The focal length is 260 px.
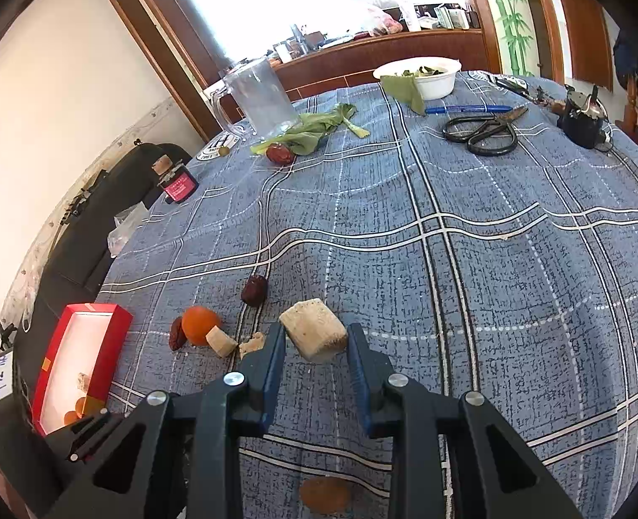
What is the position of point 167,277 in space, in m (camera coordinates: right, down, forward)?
(-0.187, 0.021, 0.279)

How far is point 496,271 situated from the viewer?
139 mm

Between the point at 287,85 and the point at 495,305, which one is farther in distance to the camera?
the point at 287,85

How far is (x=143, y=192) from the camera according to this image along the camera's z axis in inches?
39.61

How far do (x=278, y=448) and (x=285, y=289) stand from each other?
0.380 feet

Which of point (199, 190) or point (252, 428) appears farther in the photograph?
point (199, 190)

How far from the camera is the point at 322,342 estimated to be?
10.4 centimetres

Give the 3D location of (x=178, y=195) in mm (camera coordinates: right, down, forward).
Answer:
(-249, -116, 401)

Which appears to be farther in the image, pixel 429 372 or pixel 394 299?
pixel 394 299

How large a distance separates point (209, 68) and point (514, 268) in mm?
1424

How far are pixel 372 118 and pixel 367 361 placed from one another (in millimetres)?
354

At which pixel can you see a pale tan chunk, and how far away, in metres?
(315, 334), 0.105 metres

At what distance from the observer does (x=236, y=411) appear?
0.06 metres

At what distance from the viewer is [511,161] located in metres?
0.19

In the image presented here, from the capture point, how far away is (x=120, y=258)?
37.2 centimetres

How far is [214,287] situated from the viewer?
9.08 inches

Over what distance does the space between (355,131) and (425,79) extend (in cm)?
13.5

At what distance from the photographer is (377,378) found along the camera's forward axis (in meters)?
0.08
